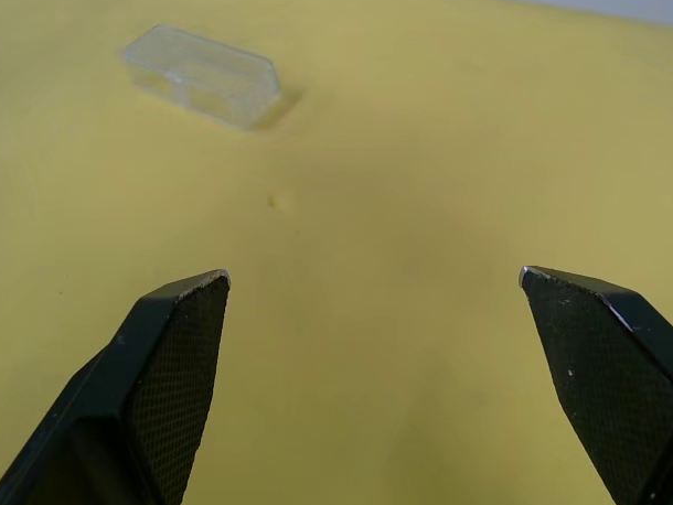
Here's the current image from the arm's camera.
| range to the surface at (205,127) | 24.1 cm |
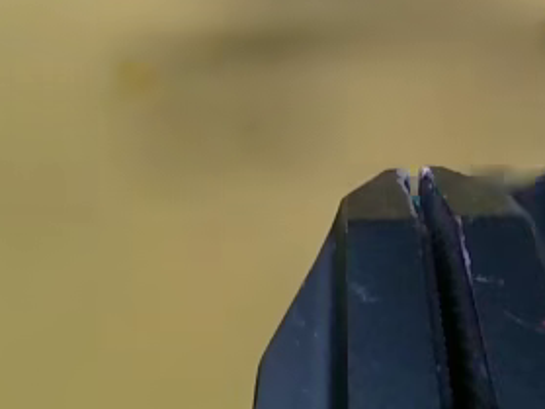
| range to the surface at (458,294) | 6.8 cm |
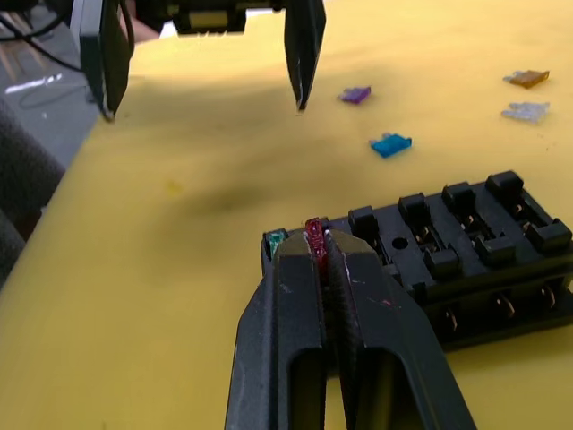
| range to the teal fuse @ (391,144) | 21.4 cm |
